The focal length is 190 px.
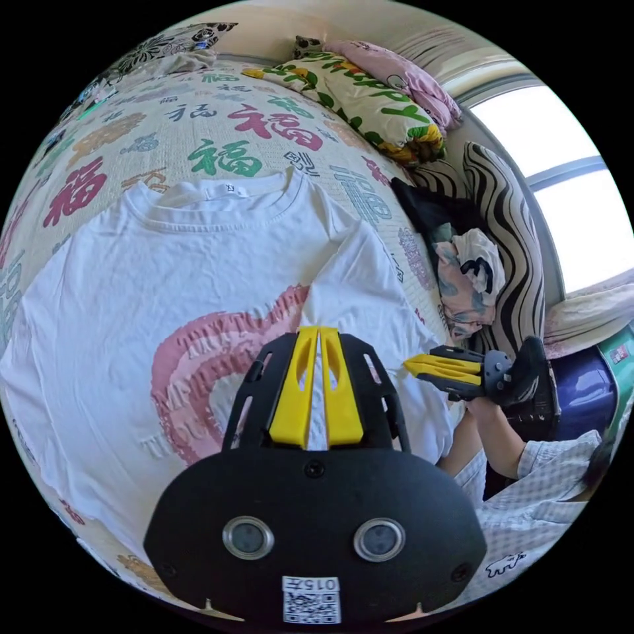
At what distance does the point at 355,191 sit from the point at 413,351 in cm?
41.6

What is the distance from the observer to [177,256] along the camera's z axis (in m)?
0.177

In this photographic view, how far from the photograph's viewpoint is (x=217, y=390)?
0.588ft

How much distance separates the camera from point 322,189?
1.080 ft

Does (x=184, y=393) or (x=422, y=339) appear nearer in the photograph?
(x=184, y=393)

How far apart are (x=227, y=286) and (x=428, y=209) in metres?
0.739

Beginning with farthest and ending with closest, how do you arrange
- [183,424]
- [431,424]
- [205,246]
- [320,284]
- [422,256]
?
[422,256], [431,424], [320,284], [205,246], [183,424]

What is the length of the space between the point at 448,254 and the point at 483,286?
0.550ft

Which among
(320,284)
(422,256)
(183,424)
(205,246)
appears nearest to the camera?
(183,424)

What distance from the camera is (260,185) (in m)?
0.255

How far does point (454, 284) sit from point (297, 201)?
0.565 metres

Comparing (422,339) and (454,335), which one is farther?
(454,335)

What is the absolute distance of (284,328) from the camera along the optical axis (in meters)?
0.234

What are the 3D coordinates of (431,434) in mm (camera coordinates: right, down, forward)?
(283, 283, 376)

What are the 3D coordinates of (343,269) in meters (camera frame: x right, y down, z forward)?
(0.038, -0.090, 0.303)

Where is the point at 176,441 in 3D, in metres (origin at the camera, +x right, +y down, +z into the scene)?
(-0.158, 0.129, 0.140)

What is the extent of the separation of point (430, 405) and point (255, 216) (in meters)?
0.536

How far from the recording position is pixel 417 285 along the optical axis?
46.6 cm

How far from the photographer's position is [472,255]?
472mm

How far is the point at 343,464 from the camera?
0.047 metres

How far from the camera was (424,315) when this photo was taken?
45.5cm

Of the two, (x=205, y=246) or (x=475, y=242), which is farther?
(x=475, y=242)

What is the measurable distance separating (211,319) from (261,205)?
0.193 metres
